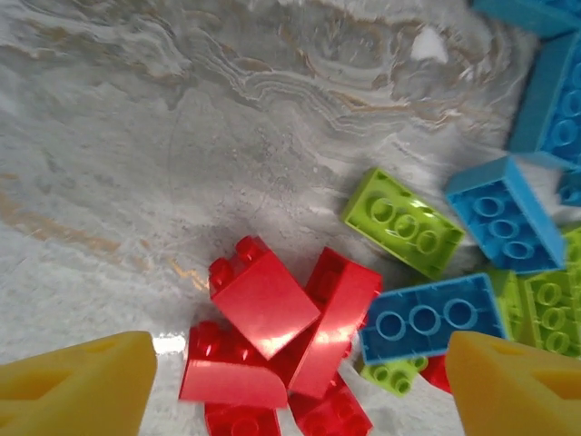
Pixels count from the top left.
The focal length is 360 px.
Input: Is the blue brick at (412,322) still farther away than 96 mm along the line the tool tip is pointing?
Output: No
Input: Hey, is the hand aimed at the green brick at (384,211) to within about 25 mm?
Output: No
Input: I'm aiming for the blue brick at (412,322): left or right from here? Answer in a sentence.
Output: In the photo, the blue brick at (412,322) is found to the right of the gripper.
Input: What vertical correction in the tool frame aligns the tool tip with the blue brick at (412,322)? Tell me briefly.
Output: Go 45 mm down.
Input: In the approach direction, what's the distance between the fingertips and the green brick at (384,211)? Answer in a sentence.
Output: Looking down the gripper's axis, the fingertips are behind the green brick at (384,211) by 97 mm.
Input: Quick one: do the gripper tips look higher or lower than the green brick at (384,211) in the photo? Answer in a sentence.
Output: The gripper tips are lower in the photo.
